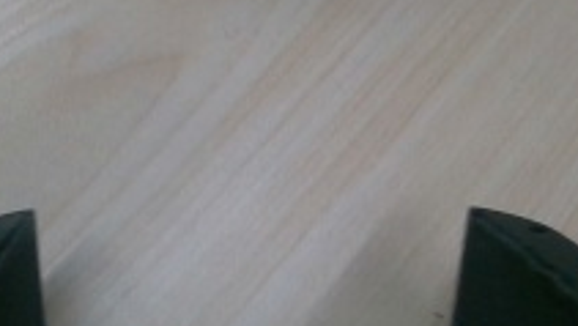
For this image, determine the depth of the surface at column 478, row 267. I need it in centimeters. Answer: 9.1
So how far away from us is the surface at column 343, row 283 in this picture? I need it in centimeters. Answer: 11.3
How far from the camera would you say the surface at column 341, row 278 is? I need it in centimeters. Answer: 11.3
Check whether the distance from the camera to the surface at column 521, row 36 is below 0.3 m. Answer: Yes.
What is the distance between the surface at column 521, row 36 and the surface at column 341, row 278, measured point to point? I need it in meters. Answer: 0.079
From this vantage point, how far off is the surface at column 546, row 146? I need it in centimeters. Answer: 13.7
